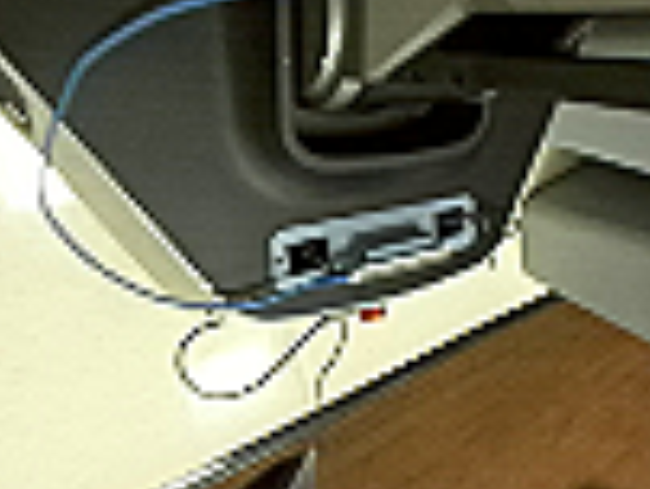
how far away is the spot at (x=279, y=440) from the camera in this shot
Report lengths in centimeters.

about 98.4 cm

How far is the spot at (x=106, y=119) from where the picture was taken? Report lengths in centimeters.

about 39.8 cm

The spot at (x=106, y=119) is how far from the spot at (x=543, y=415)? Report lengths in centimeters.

about 126.5 cm

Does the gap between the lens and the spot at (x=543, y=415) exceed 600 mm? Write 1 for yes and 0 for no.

1

